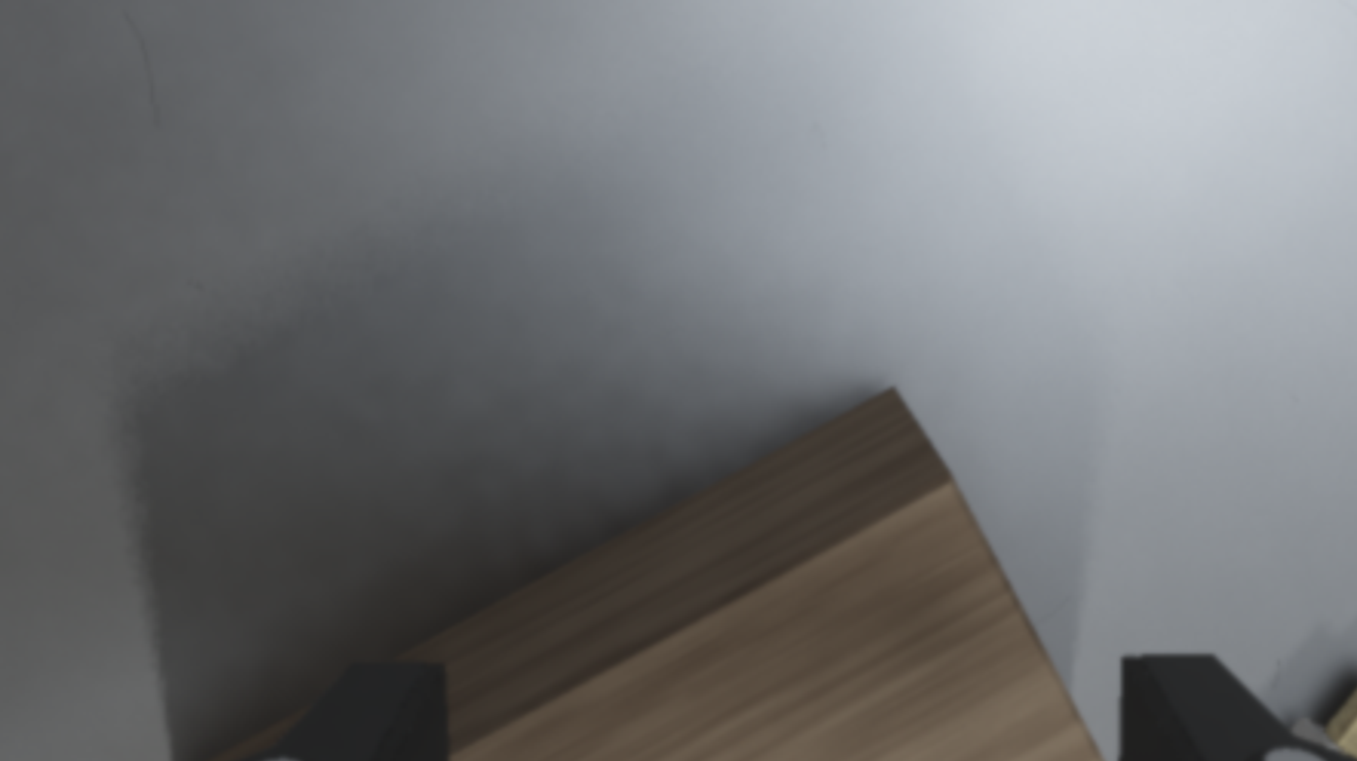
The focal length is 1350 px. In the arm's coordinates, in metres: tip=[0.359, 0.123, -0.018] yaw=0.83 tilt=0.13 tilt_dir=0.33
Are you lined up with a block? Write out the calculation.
Block: pixel (772, 682)
Spot straight below the gripper: (756, 619)
Error right in the picture: about 0.002 m
Error up in the picture: about -0.008 m
Picture right, in the arm's axes = (cos(yaw), sin(yaw)) = (cos(0.83), sin(0.83)) = (0.675, 0.738)
Picture up, in the arm's axes = (-sin(yaw), cos(yaw)) = (-0.738, 0.675)
Move = error right * picture right + error up * picture up = 0.002 * (0.675, 0.738) + (-0.008) * (-0.738, 0.675) = (0.007, -0.004) m
New position = tip + move = (0.359, 0.123) + (0.007, -0.004) = (0.366, 0.119) m
Distance to move = sqrt(0.007^2 + (-0.004)^2) = 0.008 m
Lined up (within 0.02 m)? 0.008 < 0.02, so yes
